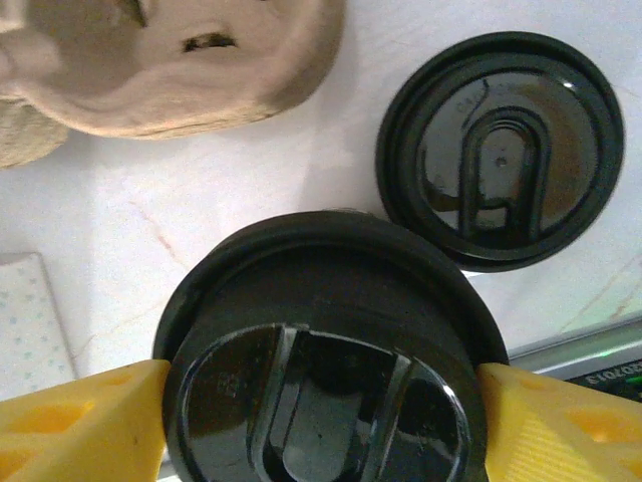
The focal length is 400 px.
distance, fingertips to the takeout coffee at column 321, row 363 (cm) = 1.4
